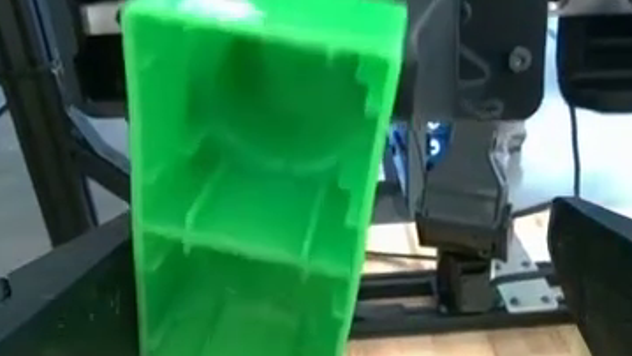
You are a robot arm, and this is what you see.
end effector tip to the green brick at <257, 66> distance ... 41 millimeters.
